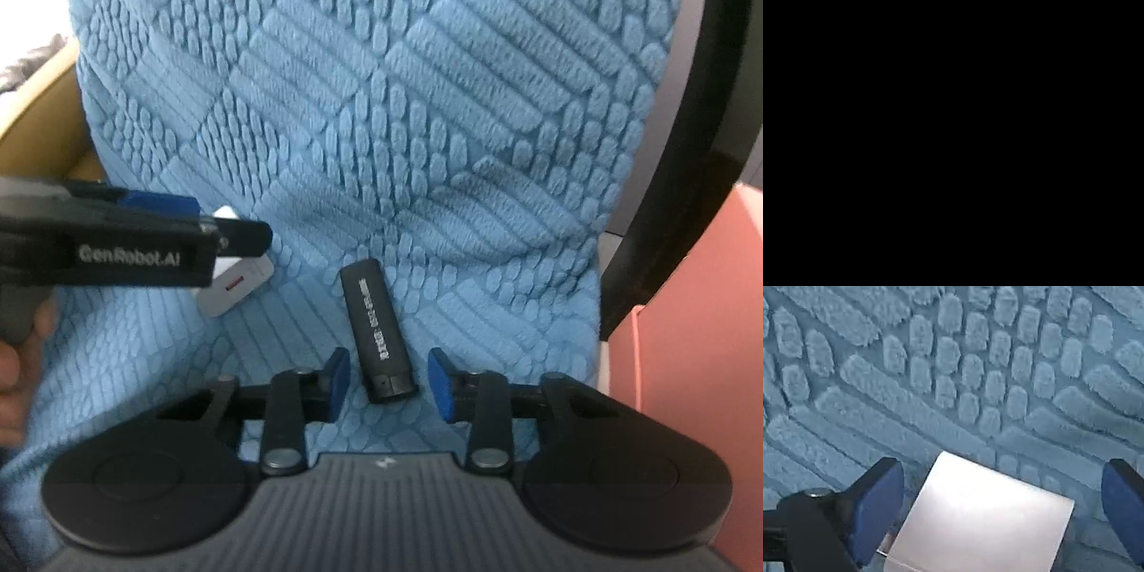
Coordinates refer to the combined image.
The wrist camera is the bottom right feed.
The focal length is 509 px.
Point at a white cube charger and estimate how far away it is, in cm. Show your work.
Position in the image: (982, 538)
Edges: (908, 514), (1051, 569)
Size in pixels = sqrt((1051 - 908)^2 + (569 - 514)^2) = 153 px
Real size ≈ 5.3 cm
Depth = focal length * real size / size in pixels = 509 * 5.3 / 153 = 17.6 cm
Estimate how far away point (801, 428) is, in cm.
15.2
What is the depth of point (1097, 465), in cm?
21.3
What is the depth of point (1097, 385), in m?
0.185
